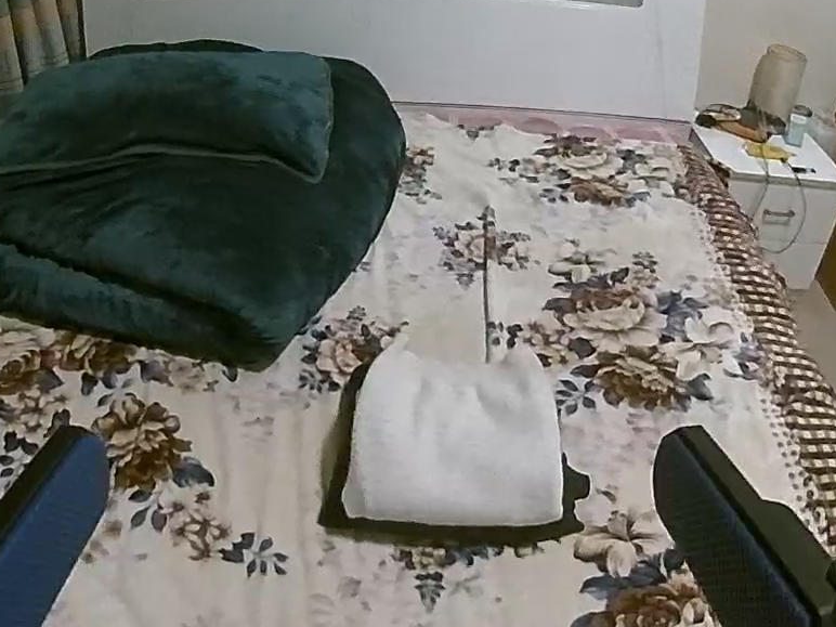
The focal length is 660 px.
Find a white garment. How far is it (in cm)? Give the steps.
Position in the image: (447, 441)
Endpoints: (351, 435), (560, 435)
Size in pixels = 560 - 351 = 209 px
True size ≈ 23.5 cm
Distance from the camera = focal length · true size / size in pixels = 660 · 23.5 / 209 = 74.2 cm
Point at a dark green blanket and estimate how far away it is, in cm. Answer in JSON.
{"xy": [195, 256], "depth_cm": 95.4}
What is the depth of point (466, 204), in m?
1.319
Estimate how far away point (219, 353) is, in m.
0.940
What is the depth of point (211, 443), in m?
0.821
